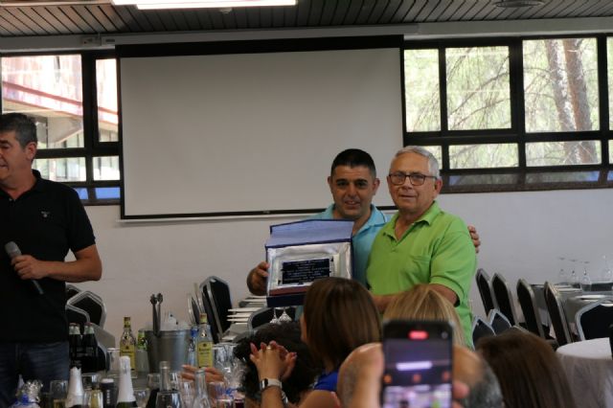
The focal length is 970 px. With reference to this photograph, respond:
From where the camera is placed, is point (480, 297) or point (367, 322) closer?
point (367, 322)

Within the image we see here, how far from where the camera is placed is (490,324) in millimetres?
4793

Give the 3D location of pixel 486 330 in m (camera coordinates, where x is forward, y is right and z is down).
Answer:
(4.44, 0.82, 0.58)

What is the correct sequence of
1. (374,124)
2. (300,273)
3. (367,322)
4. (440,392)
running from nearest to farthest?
(440,392) → (367,322) → (300,273) → (374,124)

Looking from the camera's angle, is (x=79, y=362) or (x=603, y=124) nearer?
(x=79, y=362)

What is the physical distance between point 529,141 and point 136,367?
614 centimetres

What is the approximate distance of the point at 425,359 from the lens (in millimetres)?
792

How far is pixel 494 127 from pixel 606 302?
134 inches

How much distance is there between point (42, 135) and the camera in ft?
30.7

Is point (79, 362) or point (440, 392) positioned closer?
point (440, 392)

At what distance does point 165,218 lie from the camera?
908 centimetres

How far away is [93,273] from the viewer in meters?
3.93

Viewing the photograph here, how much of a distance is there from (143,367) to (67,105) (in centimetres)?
578

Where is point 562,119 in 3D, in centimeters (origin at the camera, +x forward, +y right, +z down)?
(934, 246, -81)

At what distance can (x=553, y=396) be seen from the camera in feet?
6.19

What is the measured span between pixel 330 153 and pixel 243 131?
2.78 feet

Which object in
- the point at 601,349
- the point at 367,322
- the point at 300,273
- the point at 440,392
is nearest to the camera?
the point at 440,392

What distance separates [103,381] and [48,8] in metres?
5.46

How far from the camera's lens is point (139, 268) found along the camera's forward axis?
922 centimetres

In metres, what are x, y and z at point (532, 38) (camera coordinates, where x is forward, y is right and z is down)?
(9.34, 2.17, -1.59)

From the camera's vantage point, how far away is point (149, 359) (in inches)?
149

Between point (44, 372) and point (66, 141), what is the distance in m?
5.90

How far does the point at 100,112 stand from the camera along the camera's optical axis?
9320 millimetres
